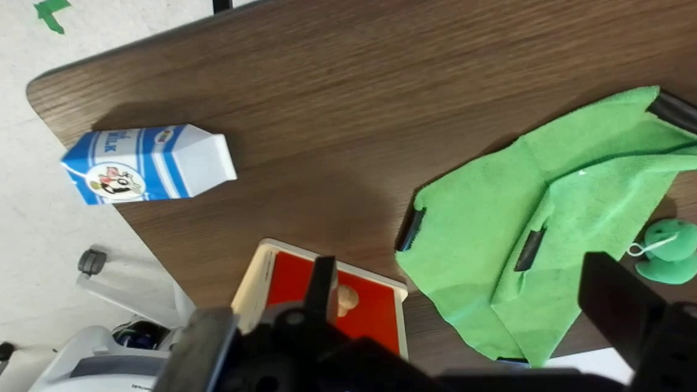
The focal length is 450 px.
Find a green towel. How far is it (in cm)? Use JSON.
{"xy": [577, 183], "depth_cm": 36.8}
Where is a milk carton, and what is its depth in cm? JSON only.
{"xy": [151, 163], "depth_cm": 31.0}
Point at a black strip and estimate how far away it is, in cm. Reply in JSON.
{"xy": [672, 109], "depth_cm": 32.7}
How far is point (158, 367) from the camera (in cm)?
85.0
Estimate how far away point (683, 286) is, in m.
0.460
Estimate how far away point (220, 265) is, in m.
0.430
